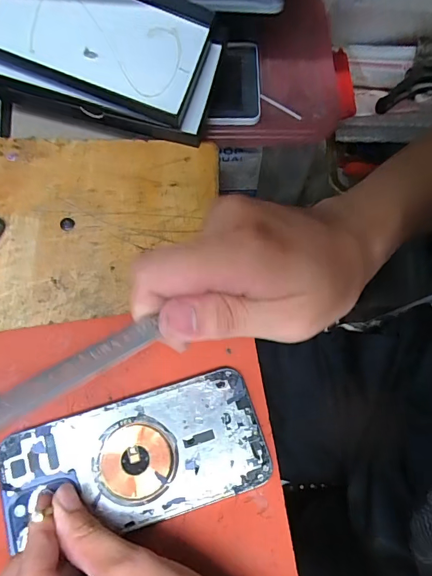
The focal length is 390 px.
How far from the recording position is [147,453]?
23.0 centimetres

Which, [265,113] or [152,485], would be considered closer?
[152,485]

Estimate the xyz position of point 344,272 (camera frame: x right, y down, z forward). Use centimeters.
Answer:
(6.4, -0.6, 19.5)

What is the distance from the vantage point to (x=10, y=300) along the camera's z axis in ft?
0.95

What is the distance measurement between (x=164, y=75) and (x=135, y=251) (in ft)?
0.48

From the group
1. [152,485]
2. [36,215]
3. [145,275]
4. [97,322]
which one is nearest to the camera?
[145,275]

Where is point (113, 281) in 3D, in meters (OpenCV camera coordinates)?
(-0.075, -0.001, 0.296)

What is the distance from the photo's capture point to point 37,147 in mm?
349

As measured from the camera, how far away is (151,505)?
217mm

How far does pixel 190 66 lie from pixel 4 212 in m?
0.19

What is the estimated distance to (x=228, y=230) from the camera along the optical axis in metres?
0.17

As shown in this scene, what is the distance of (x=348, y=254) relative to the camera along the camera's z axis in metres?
0.20

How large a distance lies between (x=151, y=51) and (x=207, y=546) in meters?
0.37

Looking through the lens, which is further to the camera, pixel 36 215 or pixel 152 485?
pixel 36 215

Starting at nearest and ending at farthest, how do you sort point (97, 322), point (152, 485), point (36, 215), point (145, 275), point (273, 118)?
point (145, 275) < point (152, 485) < point (97, 322) < point (36, 215) < point (273, 118)

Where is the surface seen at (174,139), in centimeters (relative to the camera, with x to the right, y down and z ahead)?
(-3.3, -11.7, 34.8)

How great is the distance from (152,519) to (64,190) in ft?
0.83

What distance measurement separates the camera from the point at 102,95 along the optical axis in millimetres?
331

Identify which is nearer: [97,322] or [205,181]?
[97,322]

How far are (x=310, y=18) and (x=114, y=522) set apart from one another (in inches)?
18.94

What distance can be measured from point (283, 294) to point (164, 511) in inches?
5.83

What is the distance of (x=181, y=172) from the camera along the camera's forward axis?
0.34 m

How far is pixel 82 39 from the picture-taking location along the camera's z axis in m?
0.34
